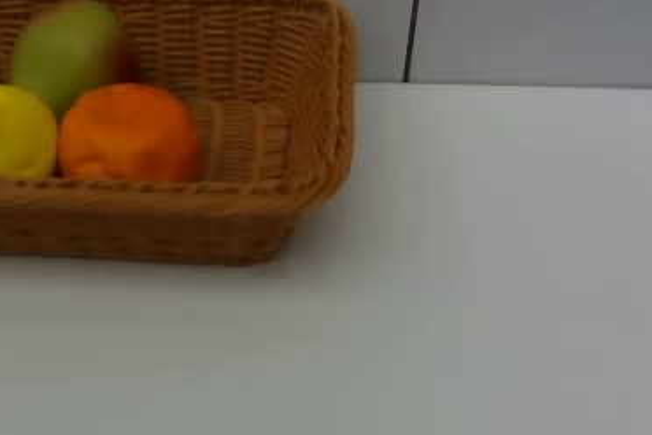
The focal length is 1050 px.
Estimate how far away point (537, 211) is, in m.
0.589
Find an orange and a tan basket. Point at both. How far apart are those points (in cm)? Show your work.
Orange: pixel (130, 130), depth: about 53.2 cm
Tan basket: pixel (258, 60), depth: about 62.9 cm
Gap across the image: about 9.5 cm
Depth gap = 62.9 - 53.2 = 9.7 cm
Total distance = sqrt(gap across the image^2 + depth gap^2) = sqrt(9.5^2 + 9.7^2) = 13.6 cm
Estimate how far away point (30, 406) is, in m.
0.498
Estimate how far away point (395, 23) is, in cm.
64.3
